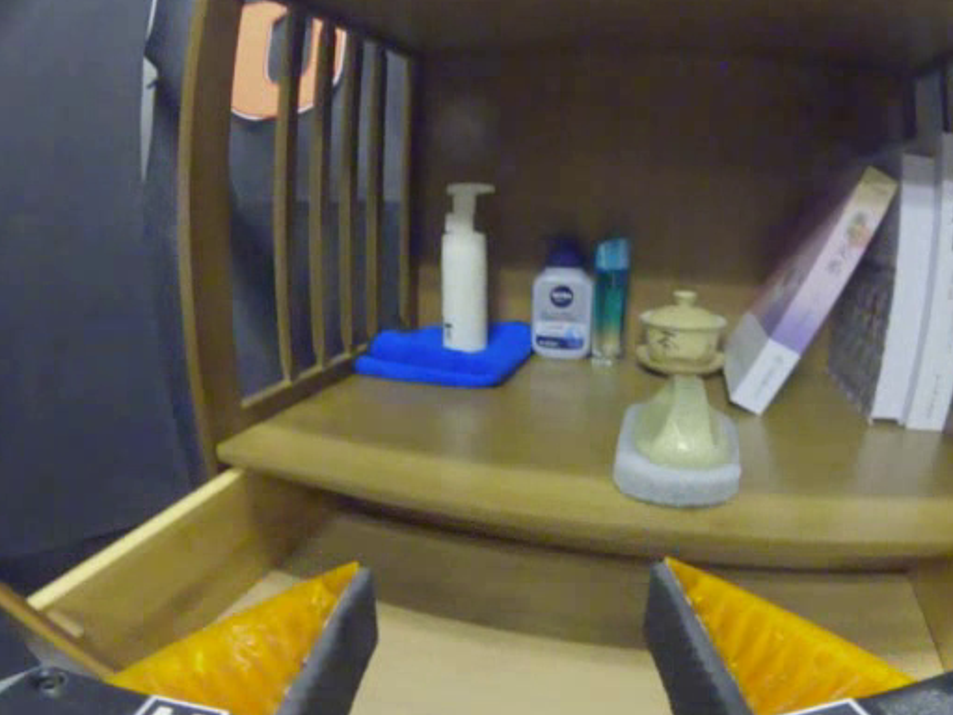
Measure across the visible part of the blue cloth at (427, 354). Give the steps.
Actual size ≈ 15.9 cm
Edges: (363, 354), (529, 354)
Size in pixels = 529 − 363 = 166 px
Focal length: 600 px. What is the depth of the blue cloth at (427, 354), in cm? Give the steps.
Distance = focal length × actual size / size in pixels = 600 × 15.9 / 166 = 57.5 cm
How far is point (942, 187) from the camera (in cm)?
36.4
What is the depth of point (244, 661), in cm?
8.9
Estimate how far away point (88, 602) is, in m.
0.225
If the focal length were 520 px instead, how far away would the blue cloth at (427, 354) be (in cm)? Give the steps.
Distance = focal length × actual size / size in pixels = 520 × 15.9 / 166 = 49.8 cm
